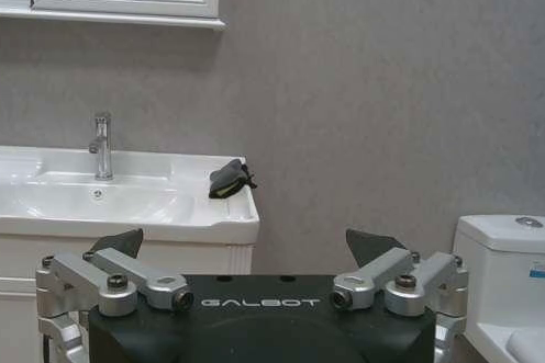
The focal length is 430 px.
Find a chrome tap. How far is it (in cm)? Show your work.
Position in the image: (101, 146)
Edge pixels: (99, 112), (101, 180)
Apparent span = √((101 - 99)² + (180 - 112)²) = 68 px
Physical span ≈ 19.0 cm
Distance = focal length · physical span / apparent span = 430 · 19.0 / 68 = 120.1 cm
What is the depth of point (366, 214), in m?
1.283
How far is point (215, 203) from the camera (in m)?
1.054
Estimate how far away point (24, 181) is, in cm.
114.6
